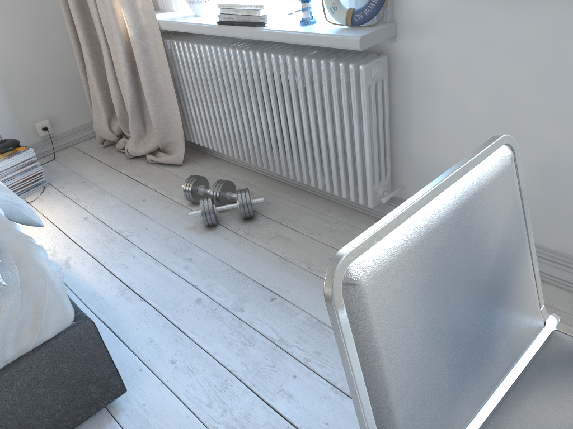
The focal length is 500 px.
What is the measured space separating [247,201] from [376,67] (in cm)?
77

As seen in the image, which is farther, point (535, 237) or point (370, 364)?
point (535, 237)

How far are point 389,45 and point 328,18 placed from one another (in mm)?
272

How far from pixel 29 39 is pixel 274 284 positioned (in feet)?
7.42

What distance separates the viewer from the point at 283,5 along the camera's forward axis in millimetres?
1860

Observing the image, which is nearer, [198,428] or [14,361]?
[14,361]

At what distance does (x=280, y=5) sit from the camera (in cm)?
185

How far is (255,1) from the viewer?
1858 mm

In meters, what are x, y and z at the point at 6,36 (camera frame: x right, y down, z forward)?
(-1.59, -1.07, 2.82)

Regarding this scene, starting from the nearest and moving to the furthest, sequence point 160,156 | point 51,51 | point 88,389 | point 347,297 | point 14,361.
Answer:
1. point 347,297
2. point 14,361
3. point 88,389
4. point 160,156
5. point 51,51

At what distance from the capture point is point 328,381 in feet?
4.51

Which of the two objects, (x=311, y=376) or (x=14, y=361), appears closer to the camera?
(x=14, y=361)

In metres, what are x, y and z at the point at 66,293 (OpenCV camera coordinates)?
(-0.56, 0.18, 1.26)

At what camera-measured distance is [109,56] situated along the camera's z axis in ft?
8.52

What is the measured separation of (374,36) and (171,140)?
58.1 inches

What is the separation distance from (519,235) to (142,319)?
4.27ft

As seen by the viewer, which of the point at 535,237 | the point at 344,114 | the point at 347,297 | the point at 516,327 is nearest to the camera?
the point at 347,297

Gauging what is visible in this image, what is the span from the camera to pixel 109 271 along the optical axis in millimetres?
1987

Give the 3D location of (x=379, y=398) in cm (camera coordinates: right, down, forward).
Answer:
(11, 21, 60)

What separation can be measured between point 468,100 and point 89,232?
1674 millimetres

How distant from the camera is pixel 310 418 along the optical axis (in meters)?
1.28

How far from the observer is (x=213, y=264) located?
1.91 meters

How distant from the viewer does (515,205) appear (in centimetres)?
75
